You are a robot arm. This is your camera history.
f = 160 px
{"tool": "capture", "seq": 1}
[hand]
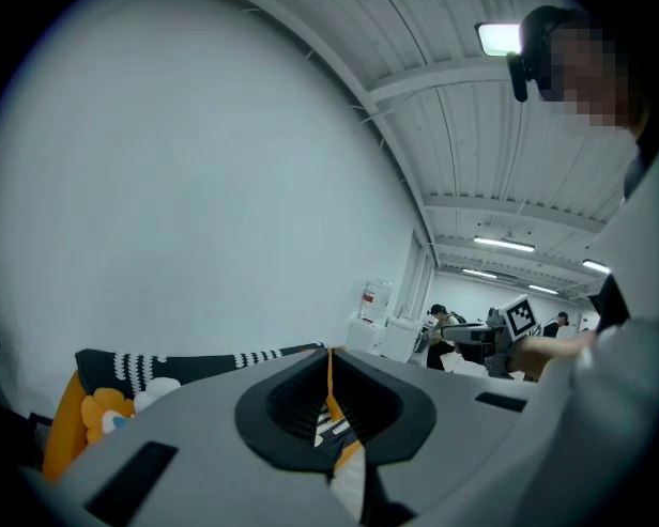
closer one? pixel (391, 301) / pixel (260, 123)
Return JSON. {"result": "pixel (260, 123)"}
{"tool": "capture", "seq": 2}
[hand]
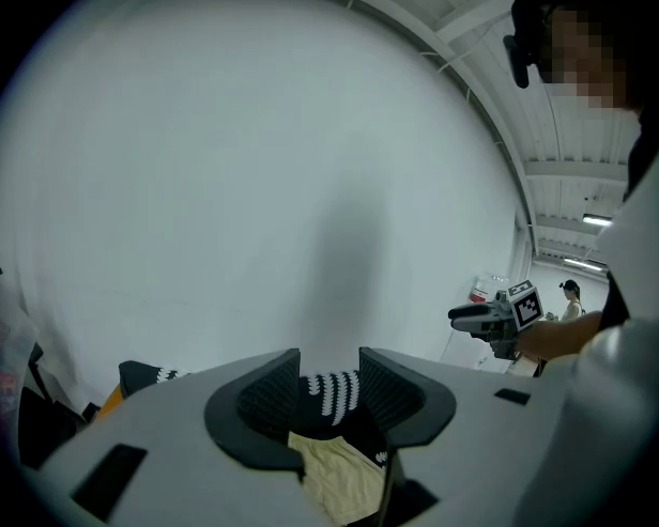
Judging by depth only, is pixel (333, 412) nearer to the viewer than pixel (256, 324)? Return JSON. {"result": false}
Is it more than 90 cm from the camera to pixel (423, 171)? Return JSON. {"result": false}
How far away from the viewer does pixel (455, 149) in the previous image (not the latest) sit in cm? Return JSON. {"result_cm": 135.1}
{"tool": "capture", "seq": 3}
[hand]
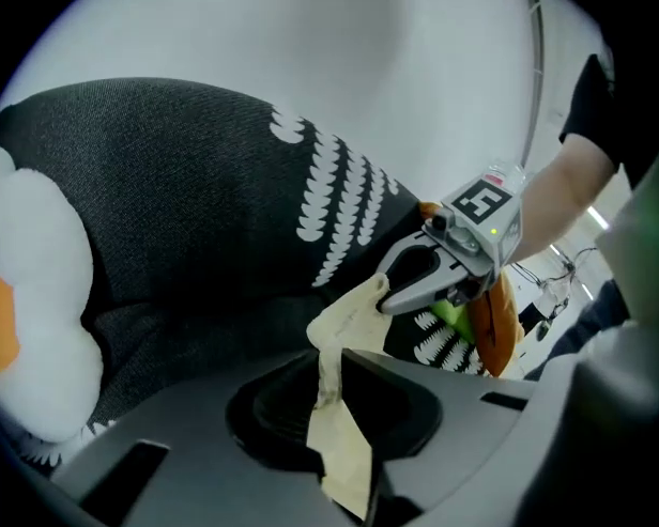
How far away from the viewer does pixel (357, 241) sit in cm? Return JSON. {"result_cm": 31.9}
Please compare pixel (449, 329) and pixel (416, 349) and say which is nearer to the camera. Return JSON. {"result": "pixel (416, 349)"}
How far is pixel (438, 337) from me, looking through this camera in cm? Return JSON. {"result_cm": 36.1}
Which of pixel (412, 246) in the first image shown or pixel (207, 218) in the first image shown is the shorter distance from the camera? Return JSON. {"result": "pixel (207, 218) in the first image shown"}
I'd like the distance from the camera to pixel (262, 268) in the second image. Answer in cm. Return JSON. {"result_cm": 47.5}
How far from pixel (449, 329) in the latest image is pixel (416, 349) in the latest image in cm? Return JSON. {"result_cm": 22.1}
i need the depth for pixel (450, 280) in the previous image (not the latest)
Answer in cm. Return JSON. {"result_cm": 86.5}
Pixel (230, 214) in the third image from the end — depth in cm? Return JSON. {"result_cm": 67.4}
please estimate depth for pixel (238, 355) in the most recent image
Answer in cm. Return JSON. {"result_cm": 17.3}
